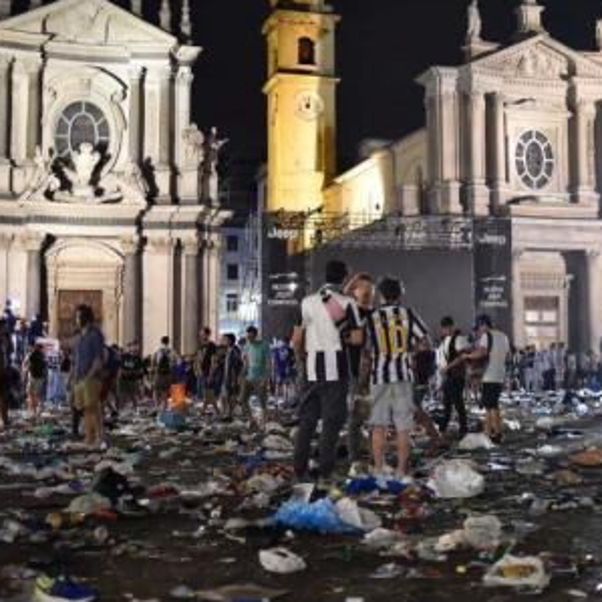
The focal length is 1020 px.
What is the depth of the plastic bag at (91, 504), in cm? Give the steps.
Opposite edges: (66, 508), (111, 504)
Real size ≈ 36.2 cm
Apparent size = √((111 − 66)² + (508 − 504)²) = 45 px
Depth = focal length × real size ÷ apparent size = 1020 × 36.2 ÷ 45 = 820.5 cm
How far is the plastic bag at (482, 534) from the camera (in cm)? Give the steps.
Opposite edges: (461, 532), (503, 532)
Real size ≈ 27.4 cm
Apparent size = 503 − 461 = 42 px
Depth = focal length × real size ÷ apparent size = 1020 × 27.4 ÷ 42 = 665.4 cm
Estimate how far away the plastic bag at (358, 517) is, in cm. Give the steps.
Opposite edges: (335, 501), (378, 528)
Real size ≈ 35.6 cm
Apparent size = √((378 − 335)² + (528 − 501)²) = 51 px
Depth = focal length × real size ÷ apparent size = 1020 × 35.6 ÷ 51 = 712.0 cm
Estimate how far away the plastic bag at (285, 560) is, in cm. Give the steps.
Opposite edges: (258, 563), (304, 559)
Real size ≈ 26.9 cm
Apparent size = √((304 − 258)² + (563 − 559)²) = 46 px
Depth = focal length × real size ÷ apparent size = 1020 × 26.9 ÷ 46 = 596.5 cm
